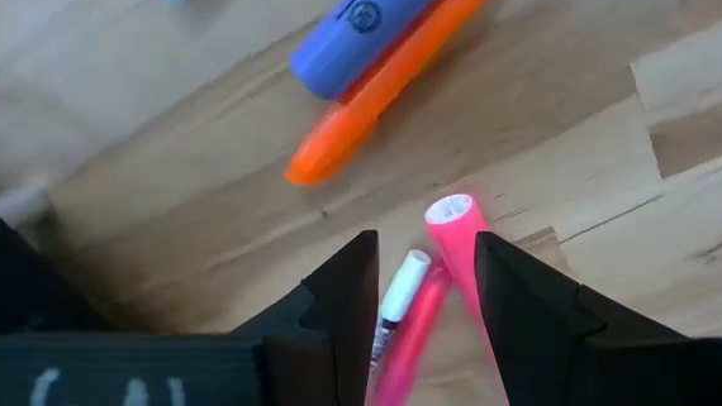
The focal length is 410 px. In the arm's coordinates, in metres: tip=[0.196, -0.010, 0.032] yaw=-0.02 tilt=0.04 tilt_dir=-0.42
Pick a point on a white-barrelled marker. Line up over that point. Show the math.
White-barrelled marker: at (408, 278)
Spot straight below the gripper: (422, 207)
Offset right in the picture ~ -0.004 m
Offset up in the picture ~ -0.028 m
Picture right, in the arm's axes = (cos(yaw), sin(yaw)) = (cos(-0.02), sin(-0.02)) = (1.000, -0.020)
Picture up, in the arm's axes = (-sin(yaw), cos(yaw)) = (0.020, 1.000)
Move = offset right * picture right + offset up * picture up = -0.004 * (1.000, -0.020) + (-0.028) * (0.020, 1.000) = (-0.005, -0.028) m
New position = tip + move = (0.196, -0.010) + (-0.005, -0.028) = (0.191, -0.038) m
Length of the move = sqrt((-0.005)**2 + (-0.028)**2) = 0.028 m
Lined up before moving (within 0.02 m)? 0.028 >= 0.02, so no
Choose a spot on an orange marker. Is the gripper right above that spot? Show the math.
Orange marker: at (340, 133)
Spot straight below the gripper: (422, 207)
Offset right in the picture ~ -0.026 m
Offset up in the picture ~ 0.027 m
Picture right, in the arm's axes = (cos(yaw), sin(yaw)) = (cos(-0.02), sin(-0.02)) = (1.000, -0.020)
Picture up, in the arm's axes = (-sin(yaw), cos(yaw)) = (0.020, 1.000)
Move = offset right * picture right + offset up * picture up = -0.026 * (1.000, -0.020) + 0.027 * (0.020, 1.000) = (-0.025, 0.028) m
New position = tip + move = (0.196, -0.010) + (-0.025, 0.028) = (0.171, 0.018) m
Length of the move = sqrt((-0.025)**2 + 0.028**2) = 0.038 m
Lined up (within 0.02 m)? 0.038 >= 0.02, so no
